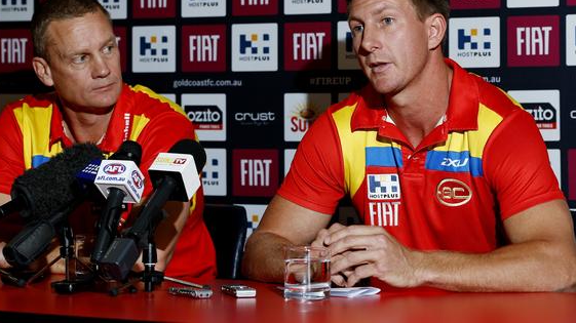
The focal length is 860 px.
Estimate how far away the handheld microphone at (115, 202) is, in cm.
169.0
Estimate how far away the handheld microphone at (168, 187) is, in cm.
170.6
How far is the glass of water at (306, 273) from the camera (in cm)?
182.2
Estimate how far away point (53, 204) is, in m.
1.837
